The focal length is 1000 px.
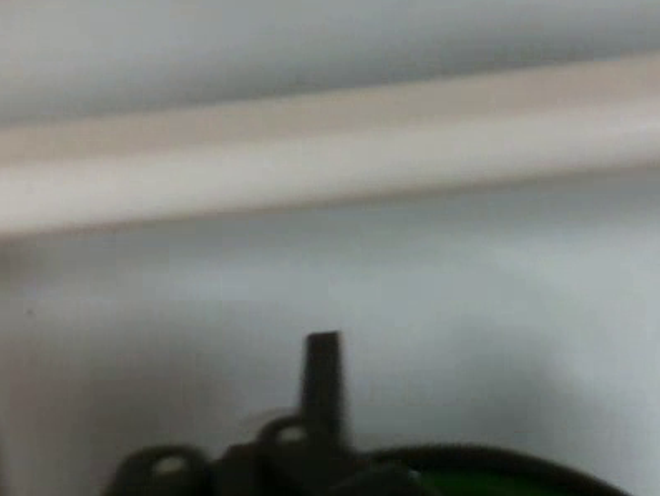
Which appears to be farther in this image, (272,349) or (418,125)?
(272,349)

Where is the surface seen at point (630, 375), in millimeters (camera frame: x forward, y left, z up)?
(273, -82, -35)

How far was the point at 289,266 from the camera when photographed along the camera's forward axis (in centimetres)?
29.2

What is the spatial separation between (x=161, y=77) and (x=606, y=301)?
14.9 centimetres

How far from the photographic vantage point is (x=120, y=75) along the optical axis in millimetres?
313

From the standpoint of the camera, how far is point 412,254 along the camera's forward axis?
289mm

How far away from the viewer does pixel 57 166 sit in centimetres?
17.5

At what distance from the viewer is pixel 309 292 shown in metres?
0.289

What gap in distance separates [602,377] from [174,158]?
152 millimetres

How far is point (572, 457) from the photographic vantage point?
0.270 metres

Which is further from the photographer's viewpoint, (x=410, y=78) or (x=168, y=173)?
(x=410, y=78)

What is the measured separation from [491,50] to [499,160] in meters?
0.142

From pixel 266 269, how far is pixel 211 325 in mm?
23

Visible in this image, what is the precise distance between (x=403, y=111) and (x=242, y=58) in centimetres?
14.9

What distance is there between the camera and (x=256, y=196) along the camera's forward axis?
0.174 m

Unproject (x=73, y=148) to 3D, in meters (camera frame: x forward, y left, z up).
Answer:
(0.177, 0.045, 0.017)

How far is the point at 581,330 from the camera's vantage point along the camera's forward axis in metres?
0.278

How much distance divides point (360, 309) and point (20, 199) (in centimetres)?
12.9

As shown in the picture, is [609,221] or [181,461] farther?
[609,221]

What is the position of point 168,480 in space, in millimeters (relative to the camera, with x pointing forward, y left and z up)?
(132, 21, -30)

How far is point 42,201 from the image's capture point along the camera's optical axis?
0.176m
